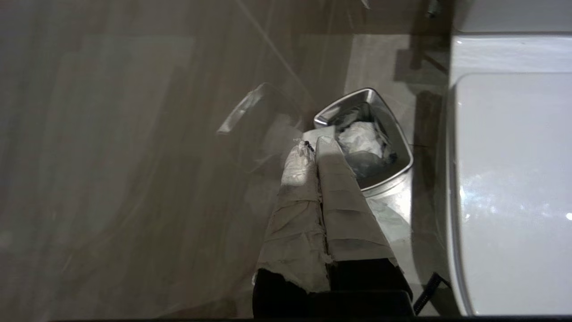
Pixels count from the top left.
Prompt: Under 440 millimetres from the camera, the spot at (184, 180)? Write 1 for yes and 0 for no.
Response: 1

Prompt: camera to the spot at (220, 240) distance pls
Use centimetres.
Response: 43.2 centimetres.

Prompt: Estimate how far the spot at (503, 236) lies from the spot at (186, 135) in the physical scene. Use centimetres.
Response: 46.3 centimetres.

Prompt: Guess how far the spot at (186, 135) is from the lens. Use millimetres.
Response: 335 millimetres.

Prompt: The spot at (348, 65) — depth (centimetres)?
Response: 102.1 centimetres.

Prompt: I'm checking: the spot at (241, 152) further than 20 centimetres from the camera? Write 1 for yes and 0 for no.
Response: 1

